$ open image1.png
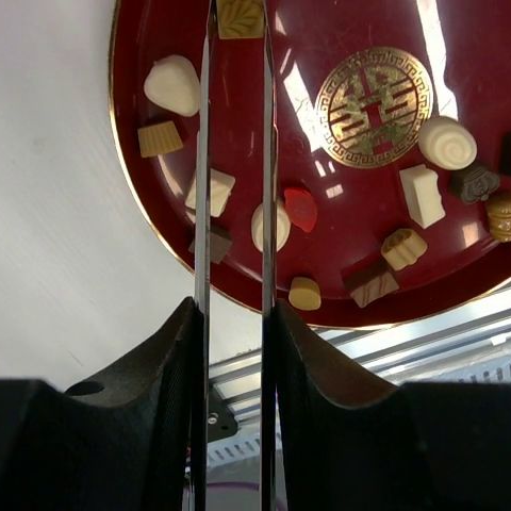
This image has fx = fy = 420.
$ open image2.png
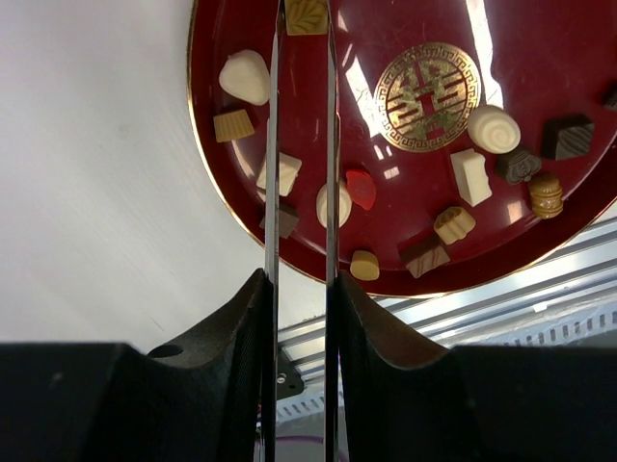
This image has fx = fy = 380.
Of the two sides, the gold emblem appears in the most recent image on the right.
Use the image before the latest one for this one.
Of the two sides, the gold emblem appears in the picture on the right.
